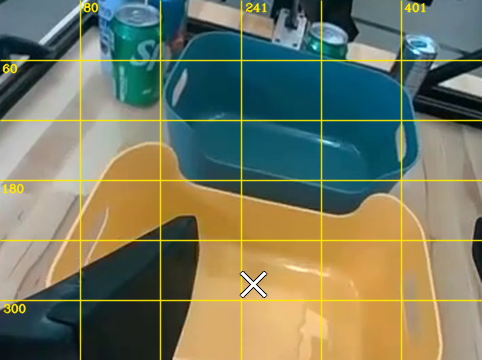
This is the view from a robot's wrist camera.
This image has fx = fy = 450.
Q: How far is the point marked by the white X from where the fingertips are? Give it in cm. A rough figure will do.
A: 36
